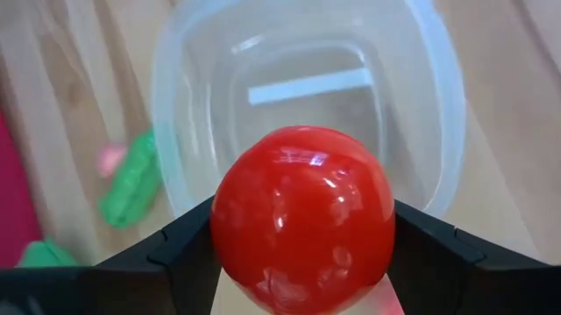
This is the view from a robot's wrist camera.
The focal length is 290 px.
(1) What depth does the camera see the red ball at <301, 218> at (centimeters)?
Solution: I'd estimate 6.9 centimeters.
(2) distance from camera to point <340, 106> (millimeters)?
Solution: 193 millimeters from the camera.
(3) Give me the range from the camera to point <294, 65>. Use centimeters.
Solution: 20.0 centimeters from the camera.
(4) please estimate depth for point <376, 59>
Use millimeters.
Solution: It's about 187 millimeters away.
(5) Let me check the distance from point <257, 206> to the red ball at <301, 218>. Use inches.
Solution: 0.4 inches or so.
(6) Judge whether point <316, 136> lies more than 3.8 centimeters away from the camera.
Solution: yes
